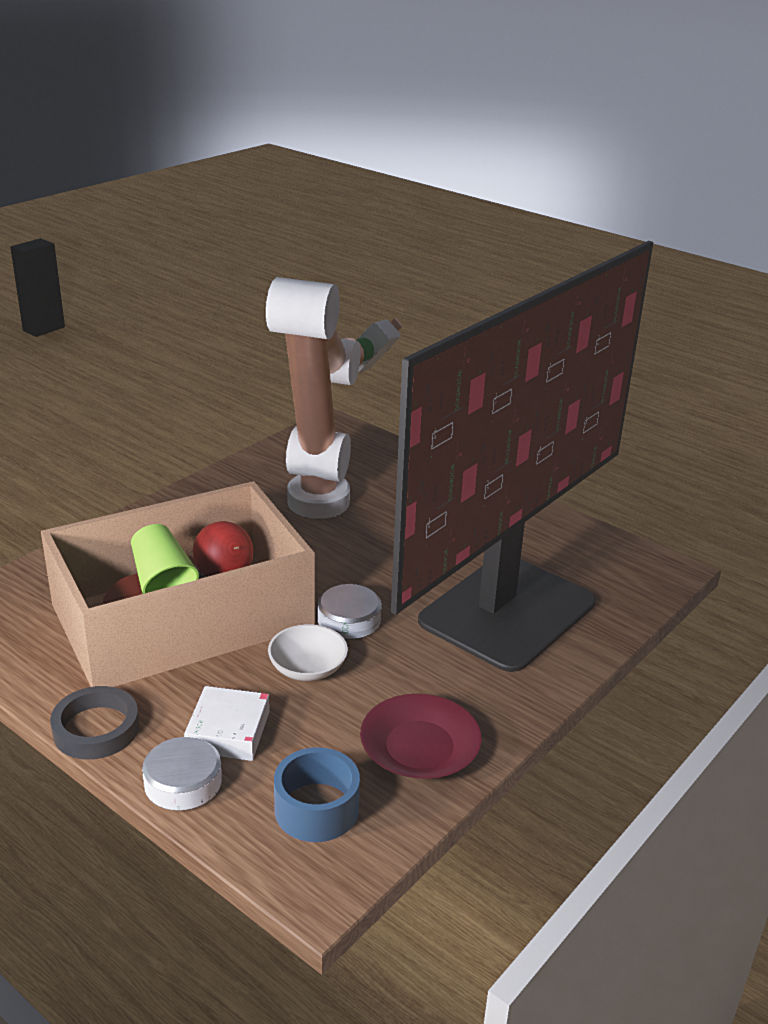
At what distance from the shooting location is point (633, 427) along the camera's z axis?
3.99 meters

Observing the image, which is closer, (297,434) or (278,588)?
(278,588)

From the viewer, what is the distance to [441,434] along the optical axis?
1.21m

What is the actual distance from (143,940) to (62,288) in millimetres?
3501

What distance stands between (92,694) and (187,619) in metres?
0.14

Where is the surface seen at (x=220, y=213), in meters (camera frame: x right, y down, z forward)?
(-0.875, -1.598, 5.942)

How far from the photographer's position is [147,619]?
1.35 m

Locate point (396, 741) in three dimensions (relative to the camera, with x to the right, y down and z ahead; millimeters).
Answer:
(15, 270, 1305)

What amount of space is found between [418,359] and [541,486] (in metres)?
0.40

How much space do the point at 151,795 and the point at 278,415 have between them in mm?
2844

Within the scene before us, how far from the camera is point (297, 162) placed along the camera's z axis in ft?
22.51

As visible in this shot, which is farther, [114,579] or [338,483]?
[338,483]

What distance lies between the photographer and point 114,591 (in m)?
1.45

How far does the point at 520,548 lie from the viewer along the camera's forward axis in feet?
4.93

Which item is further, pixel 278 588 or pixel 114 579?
pixel 114 579

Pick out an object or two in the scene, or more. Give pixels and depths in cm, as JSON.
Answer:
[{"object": "can", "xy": [350, 610], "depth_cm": 146.6}]

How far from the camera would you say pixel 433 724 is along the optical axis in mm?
1332

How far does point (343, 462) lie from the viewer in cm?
170.1
